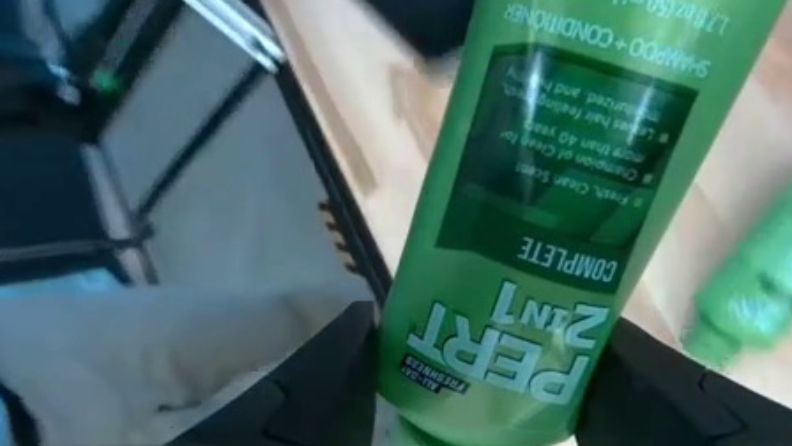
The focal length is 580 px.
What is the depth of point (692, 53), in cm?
6.6
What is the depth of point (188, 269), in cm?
217.6
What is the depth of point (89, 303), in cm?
77.9
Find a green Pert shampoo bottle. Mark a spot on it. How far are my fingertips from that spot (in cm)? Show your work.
Where the fingertips would meet: at (479, 335), depth ≈ 10.9 cm
Green Pert shampoo bottle: at (578, 169), depth ≈ 7.1 cm
Ahead = object depth - fingertip depth = 7.1 - 10.9 = -3.8 cm
Right of the fingertips ≈ 0.9 cm
Down from the fingertips ≈ -2.7 cm
Total distance = √(ahead² + right² + down²) = √((-3.8)² + 0.9² + (-2.7)²) = 4.7 cm
